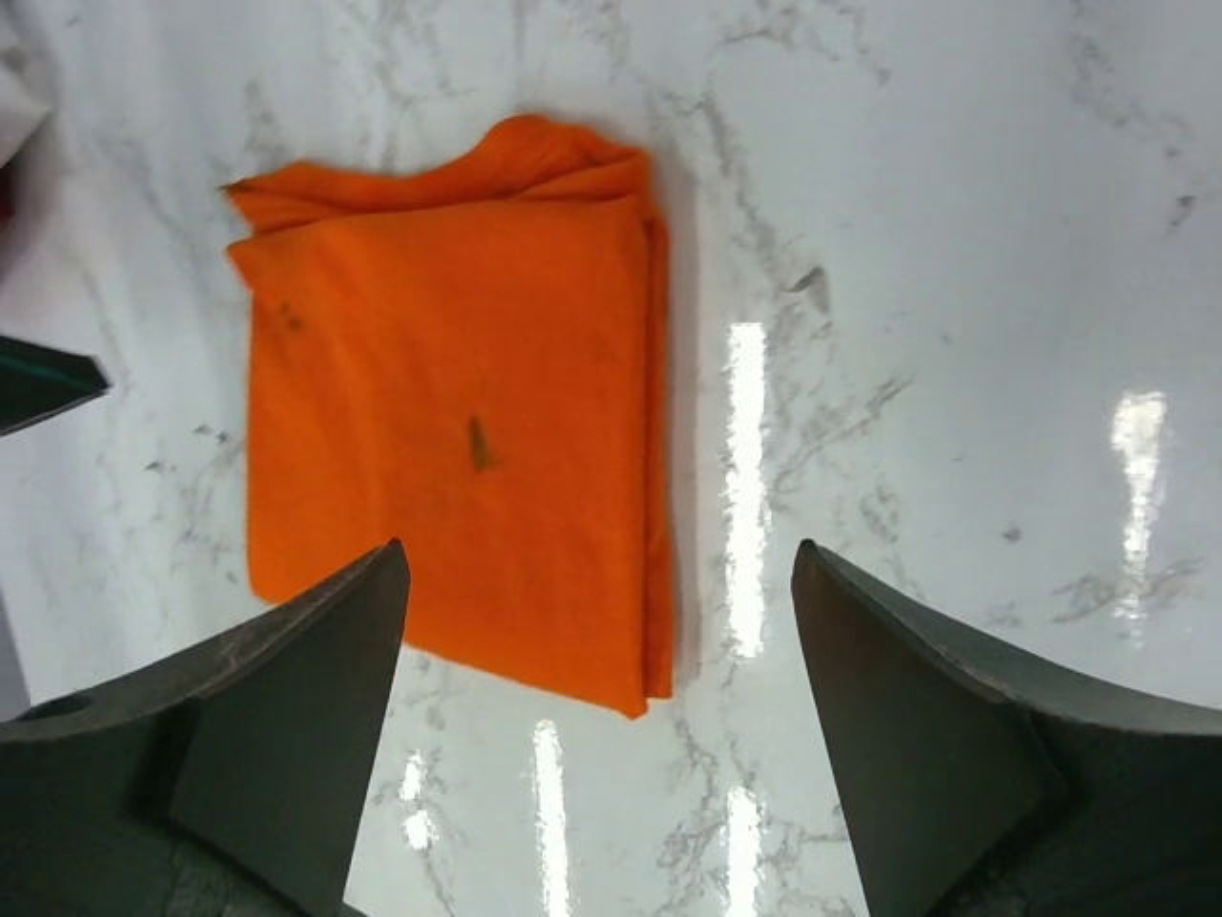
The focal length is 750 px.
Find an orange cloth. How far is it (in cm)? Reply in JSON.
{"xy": [461, 333], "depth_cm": 27.8}
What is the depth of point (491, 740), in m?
0.368
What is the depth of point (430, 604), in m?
0.307
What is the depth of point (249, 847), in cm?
8.4
